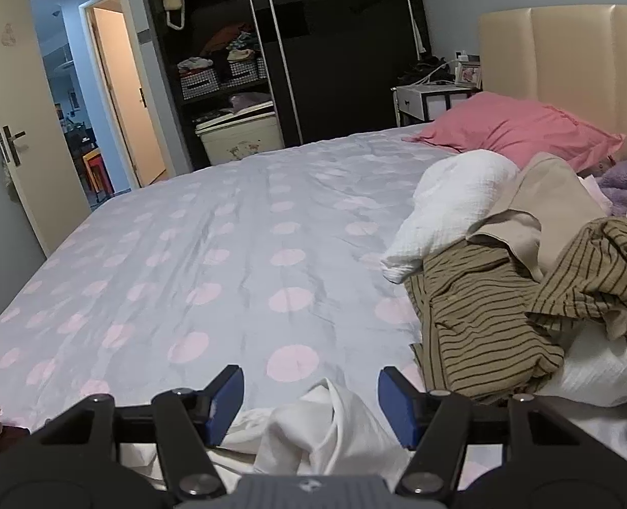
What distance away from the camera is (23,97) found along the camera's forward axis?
1.707 metres

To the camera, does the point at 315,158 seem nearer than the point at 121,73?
Yes

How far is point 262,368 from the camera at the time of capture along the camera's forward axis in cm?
49.4

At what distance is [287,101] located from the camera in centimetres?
236.3

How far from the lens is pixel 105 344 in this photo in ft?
1.999

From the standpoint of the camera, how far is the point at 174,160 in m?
2.440

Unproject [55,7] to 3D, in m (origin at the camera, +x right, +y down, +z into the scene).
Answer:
(-2.574, -2.564, 2.563)

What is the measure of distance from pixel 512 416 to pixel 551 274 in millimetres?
327

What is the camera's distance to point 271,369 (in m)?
0.491

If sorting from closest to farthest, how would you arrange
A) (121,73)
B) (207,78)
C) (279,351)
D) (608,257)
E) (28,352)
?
1. (608,257)
2. (279,351)
3. (28,352)
4. (207,78)
5. (121,73)

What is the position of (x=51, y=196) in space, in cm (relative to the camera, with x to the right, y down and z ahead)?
(-167.0, -40.7, 200.6)

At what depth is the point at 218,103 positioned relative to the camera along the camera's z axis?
97.95 inches

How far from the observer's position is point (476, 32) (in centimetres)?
161.5

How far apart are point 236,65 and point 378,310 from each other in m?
2.353

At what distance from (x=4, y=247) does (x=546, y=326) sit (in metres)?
2.303

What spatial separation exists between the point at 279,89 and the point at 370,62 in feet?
2.022

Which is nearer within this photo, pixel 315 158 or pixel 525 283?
pixel 525 283

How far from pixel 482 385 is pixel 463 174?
0.432 meters

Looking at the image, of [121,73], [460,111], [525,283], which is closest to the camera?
[525,283]

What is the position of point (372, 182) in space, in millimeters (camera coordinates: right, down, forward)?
(166, -204, 1053)

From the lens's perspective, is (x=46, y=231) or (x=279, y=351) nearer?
(x=279, y=351)

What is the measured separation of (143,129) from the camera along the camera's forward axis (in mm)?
3707

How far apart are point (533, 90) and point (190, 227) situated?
133.9 centimetres
